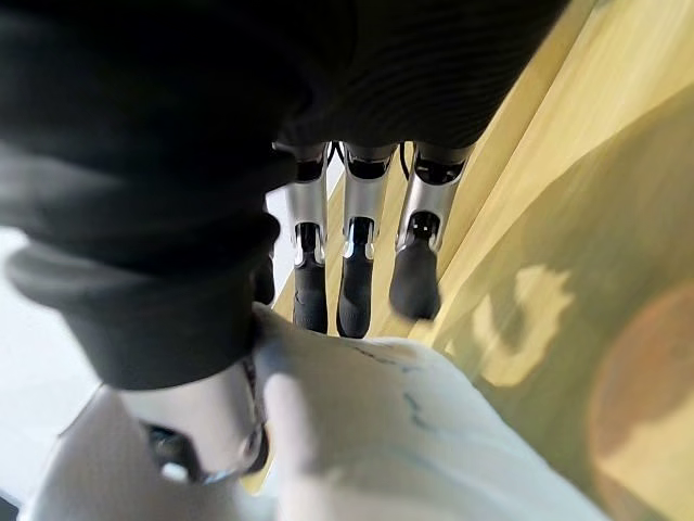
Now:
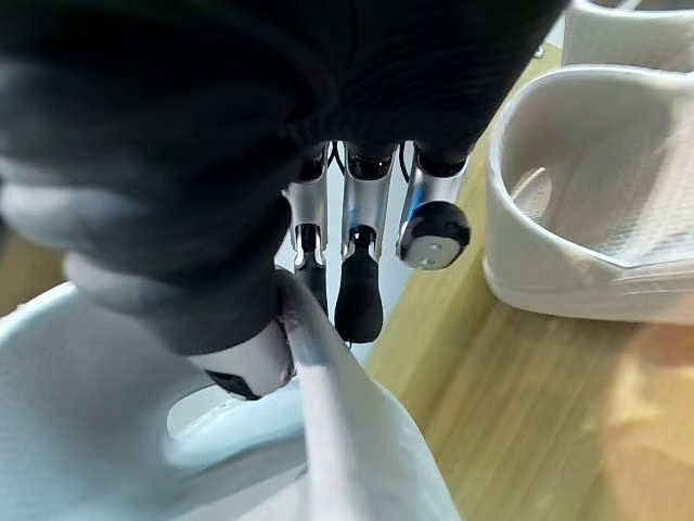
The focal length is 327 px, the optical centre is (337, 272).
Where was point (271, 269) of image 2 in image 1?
on the gripper
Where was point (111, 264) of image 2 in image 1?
on the gripper
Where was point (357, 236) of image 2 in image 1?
moved
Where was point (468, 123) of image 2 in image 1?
on the gripper
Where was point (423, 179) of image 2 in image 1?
on the gripper
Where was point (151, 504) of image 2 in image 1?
out of view
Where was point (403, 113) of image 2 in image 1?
on the gripper
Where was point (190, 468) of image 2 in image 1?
out of view
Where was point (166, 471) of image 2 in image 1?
out of view
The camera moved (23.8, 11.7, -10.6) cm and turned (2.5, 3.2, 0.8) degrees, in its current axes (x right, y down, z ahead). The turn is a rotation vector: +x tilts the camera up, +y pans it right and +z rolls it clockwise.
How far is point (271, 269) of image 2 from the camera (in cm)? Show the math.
In image 1: it moves with the camera, so can't triangulate
Estimated depth ≈ 7.1 cm
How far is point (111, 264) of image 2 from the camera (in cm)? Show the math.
In image 1: it moves with the camera, so can't triangulate
Estimated depth ≈ 5.1 cm
